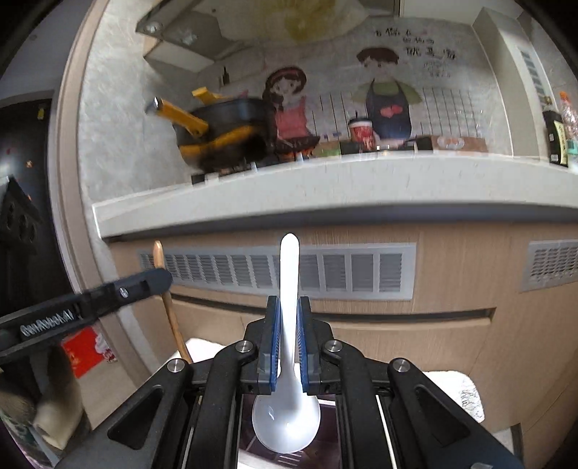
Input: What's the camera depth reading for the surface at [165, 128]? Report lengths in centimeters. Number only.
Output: 72.4
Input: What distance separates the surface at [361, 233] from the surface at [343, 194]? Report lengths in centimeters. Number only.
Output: 5.9
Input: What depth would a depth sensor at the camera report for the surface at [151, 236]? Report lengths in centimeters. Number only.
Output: 42.3
